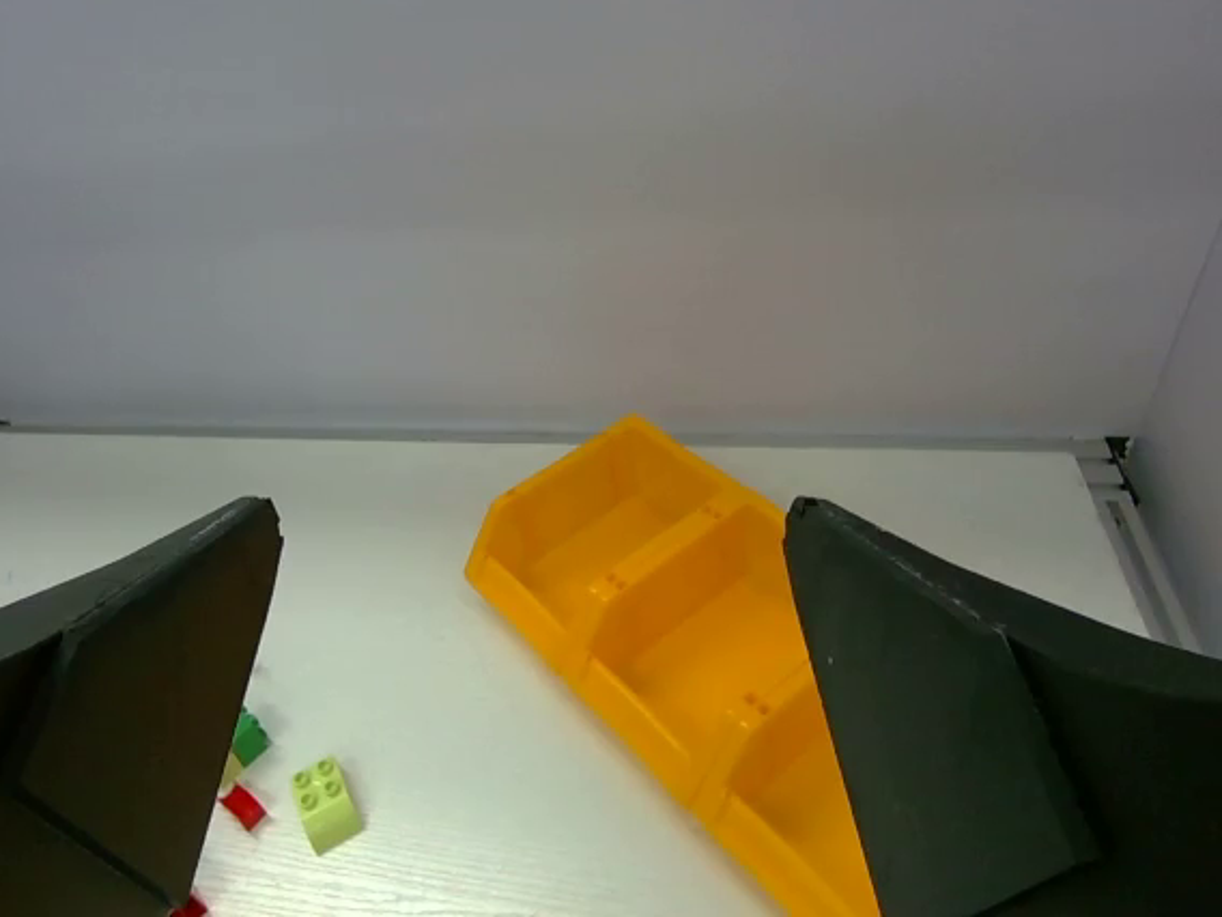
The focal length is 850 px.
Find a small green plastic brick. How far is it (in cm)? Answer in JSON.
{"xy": [325, 808], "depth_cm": 52.5}
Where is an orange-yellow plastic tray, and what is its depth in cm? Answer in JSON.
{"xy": [631, 560], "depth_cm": 56.0}
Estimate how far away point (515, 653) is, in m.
0.61
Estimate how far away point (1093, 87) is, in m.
0.53
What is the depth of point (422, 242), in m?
0.71
